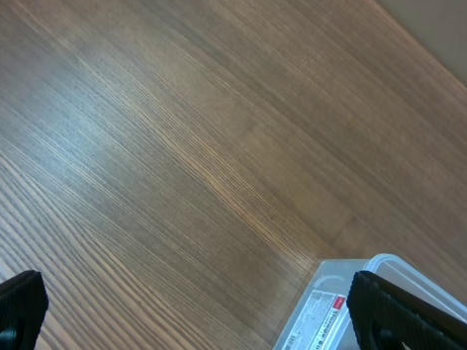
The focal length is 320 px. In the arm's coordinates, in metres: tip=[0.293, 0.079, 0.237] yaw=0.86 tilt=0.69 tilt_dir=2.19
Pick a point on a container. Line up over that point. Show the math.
Container: pixel (320, 329)
Where the gripper would land: (152, 254)
Error right in the image ≈ 0.146 m
Error up in the image ≈ -0.062 m
Image right, in the arm's axes = (cos(yaw), sin(yaw)) = (cos(0.86), sin(0.86)) = (0.652, 0.758)
Image up, in the arm's axes = (-sin(yaw), cos(yaw)) = (-0.758, 0.652)
Move = error right × image right + error up × image up = 0.146 × (0.652, 0.758) + (-0.062) × (-0.758, 0.652) = (0.142, 0.070) m
Target = tip + move = (0.293, 0.079) + (0.142, 0.070) = (0.435, 0.149) m
Length of the move = √(0.142² + 0.070²) = 0.158 m
Lined up to begin with (within 0.02 m)? 0.158 ≥ 0.02, so no
